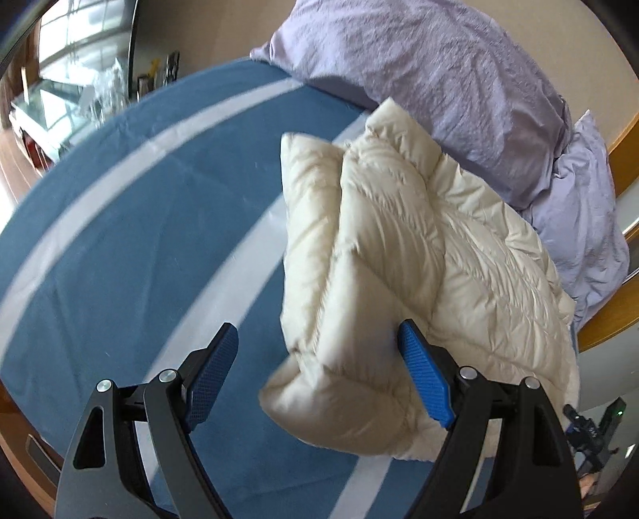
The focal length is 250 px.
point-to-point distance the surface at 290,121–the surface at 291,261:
20.2cm
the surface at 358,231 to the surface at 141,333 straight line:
13.7cm
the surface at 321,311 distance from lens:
10.4cm
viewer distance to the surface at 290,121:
25.0cm
